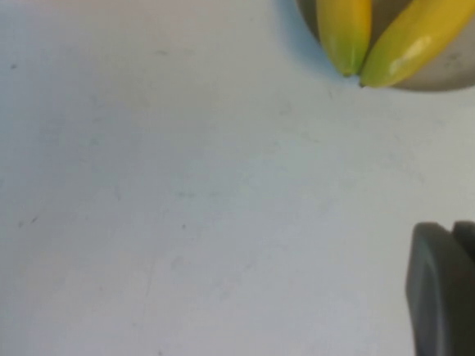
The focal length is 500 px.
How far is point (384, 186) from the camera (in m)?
0.357
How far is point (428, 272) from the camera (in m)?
0.095
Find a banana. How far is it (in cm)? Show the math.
Position in the image: (441, 10)
Edges: (409, 4), (451, 40)
Span in pixels = √((451 − 409)² + (40 − 4)²) = 55 px
Real span ≈ 3.5 cm
Distance from the camera = focal length × real span ÷ span in pixels = 500 × 3.5 ÷ 55 = 31.8 cm
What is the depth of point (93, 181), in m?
0.378
